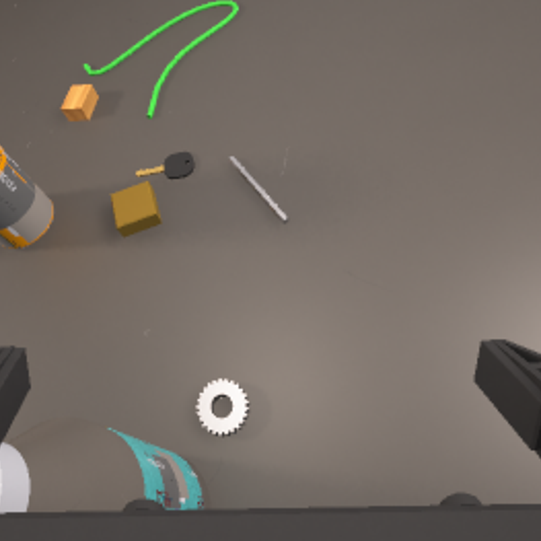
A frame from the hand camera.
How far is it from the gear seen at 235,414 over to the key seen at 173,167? ~0.195 m.
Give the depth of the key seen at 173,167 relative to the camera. ~0.369 m.
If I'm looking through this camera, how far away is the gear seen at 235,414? ~0.281 m.
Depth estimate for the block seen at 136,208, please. ~0.340 m.
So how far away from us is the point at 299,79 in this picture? ~0.397 m.
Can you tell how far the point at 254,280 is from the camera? ~0.322 m.
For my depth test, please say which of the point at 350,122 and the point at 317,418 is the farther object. The point at 350,122.
